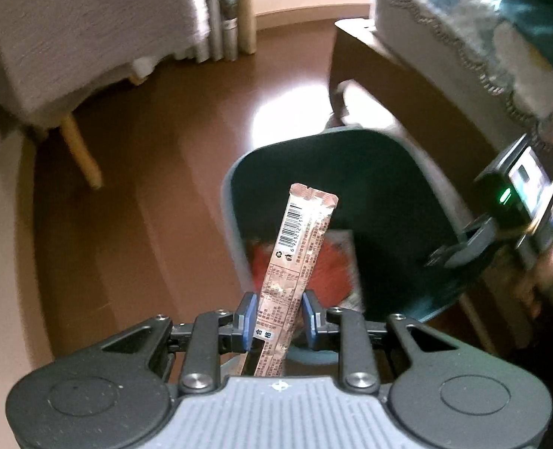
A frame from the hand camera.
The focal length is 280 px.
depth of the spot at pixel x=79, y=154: 564 millimetres
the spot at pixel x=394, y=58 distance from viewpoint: 445 millimetres
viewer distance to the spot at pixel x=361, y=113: 676 millimetres
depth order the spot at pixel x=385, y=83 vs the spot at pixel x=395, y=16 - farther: The spot at pixel x=385, y=83
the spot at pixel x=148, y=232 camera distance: 564 millimetres
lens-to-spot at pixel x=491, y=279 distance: 456 millimetres
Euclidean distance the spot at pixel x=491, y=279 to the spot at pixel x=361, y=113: 522 millimetres
